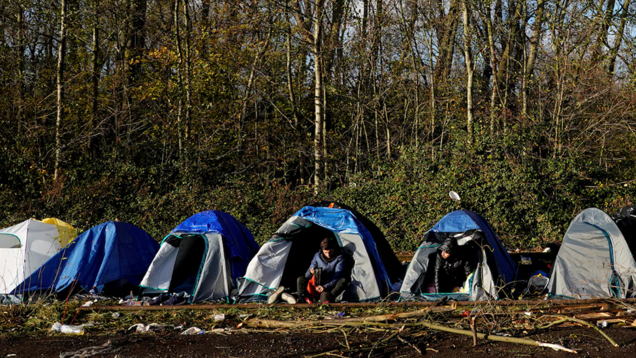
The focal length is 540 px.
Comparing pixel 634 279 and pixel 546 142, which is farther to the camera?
pixel 546 142

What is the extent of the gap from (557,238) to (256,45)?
10962 millimetres

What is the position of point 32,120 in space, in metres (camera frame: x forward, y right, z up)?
(16.44, -8.61, 1.77)

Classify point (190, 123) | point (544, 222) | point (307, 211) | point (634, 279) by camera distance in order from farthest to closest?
point (190, 123), point (544, 222), point (307, 211), point (634, 279)

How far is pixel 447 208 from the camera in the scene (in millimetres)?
13618

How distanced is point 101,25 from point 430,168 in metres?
11.3

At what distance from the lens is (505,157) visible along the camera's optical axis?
13859 mm

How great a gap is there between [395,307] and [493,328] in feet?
5.36

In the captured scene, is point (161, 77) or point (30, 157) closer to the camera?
point (30, 157)

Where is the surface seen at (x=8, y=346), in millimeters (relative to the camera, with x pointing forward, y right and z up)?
(6060, -3451, -1866)

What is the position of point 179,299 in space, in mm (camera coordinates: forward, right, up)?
(8251, -2095, -1827)

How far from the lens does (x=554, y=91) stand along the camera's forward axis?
1492 cm

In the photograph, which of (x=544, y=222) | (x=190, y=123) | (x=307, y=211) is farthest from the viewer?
(x=190, y=123)

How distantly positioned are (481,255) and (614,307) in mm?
1838

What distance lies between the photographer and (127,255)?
9266 mm

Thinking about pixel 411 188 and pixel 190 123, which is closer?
pixel 411 188

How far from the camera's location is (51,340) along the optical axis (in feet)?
20.7

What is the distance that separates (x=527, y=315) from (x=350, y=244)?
2.85 m

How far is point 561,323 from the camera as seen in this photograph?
618 cm

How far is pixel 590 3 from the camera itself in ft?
45.9

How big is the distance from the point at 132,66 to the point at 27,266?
11620mm

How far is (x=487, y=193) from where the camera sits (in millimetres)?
13547

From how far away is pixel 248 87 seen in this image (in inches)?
717
